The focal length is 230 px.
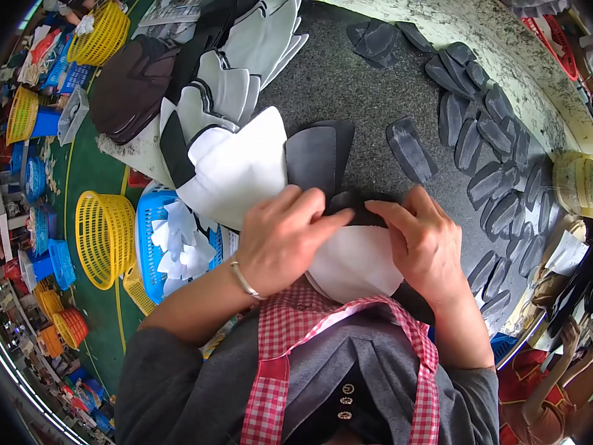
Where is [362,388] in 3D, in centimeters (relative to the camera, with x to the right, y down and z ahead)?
(6.2, 16.3, 17.2)

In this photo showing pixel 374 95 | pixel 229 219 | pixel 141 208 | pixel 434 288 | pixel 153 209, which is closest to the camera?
pixel 434 288

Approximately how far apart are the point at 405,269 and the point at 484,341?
18.4 cm

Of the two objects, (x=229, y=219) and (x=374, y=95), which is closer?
(x=374, y=95)

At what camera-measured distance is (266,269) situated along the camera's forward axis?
225 mm

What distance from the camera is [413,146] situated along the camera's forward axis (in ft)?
0.839

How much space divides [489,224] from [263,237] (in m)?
0.330

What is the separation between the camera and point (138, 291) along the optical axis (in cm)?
114.2

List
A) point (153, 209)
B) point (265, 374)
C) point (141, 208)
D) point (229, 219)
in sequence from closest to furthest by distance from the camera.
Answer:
point (265, 374) < point (229, 219) < point (141, 208) < point (153, 209)

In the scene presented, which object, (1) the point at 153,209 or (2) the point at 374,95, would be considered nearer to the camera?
(2) the point at 374,95

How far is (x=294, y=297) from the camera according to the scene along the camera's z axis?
0.289 m

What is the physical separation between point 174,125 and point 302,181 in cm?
21.3

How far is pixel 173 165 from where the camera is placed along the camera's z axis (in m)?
0.293

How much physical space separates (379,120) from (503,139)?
0.710 ft

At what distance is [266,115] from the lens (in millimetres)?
228

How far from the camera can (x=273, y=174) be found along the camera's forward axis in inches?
10.73

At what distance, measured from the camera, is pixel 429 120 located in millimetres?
246

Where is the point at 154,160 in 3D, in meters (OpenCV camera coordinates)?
(-0.245, -0.105, 0.325)

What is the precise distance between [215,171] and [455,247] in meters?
0.300

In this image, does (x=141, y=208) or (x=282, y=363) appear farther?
(x=141, y=208)

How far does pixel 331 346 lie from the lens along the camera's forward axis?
0.193m

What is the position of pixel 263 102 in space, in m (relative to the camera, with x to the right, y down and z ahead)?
(-0.046, -0.159, 0.271)

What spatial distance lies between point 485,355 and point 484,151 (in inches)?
11.81
